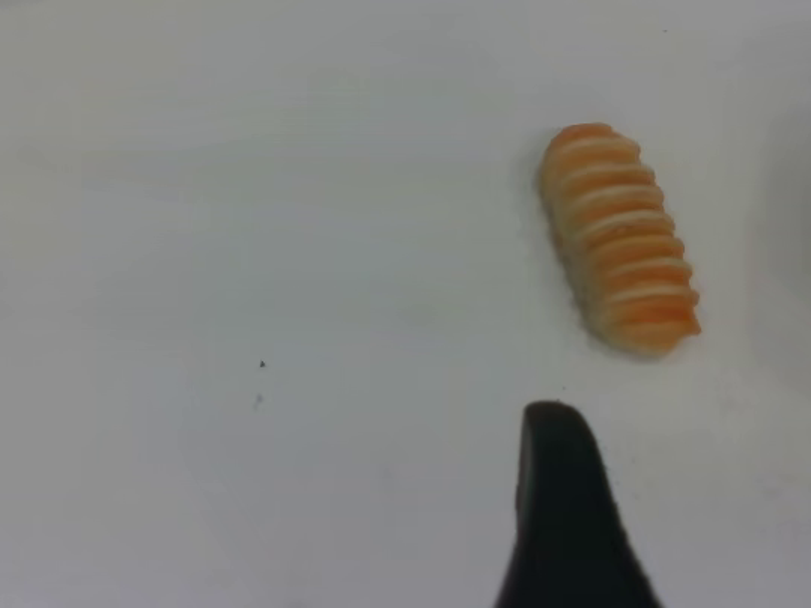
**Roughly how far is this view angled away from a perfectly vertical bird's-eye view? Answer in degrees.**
~26°

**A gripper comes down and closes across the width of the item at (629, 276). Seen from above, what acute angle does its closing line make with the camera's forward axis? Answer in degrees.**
~77°

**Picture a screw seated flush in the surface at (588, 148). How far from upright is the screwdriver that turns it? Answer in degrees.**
~8°

